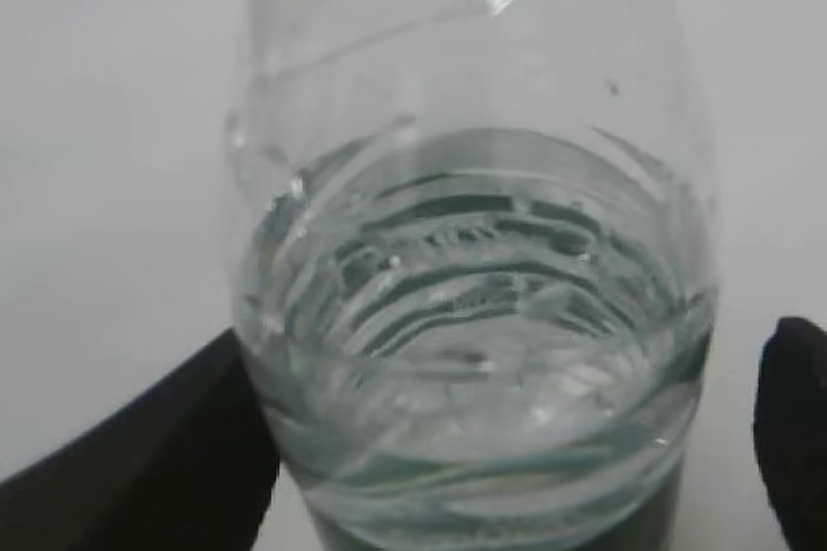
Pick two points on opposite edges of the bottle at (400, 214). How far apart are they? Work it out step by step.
Real span ≈ 15.6 cm
Opposite edges: (231, 214), (713, 214)
Span in the image = 713 - 231 = 482 px
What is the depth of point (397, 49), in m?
0.34
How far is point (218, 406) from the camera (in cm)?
9.6
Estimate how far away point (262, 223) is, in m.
0.26
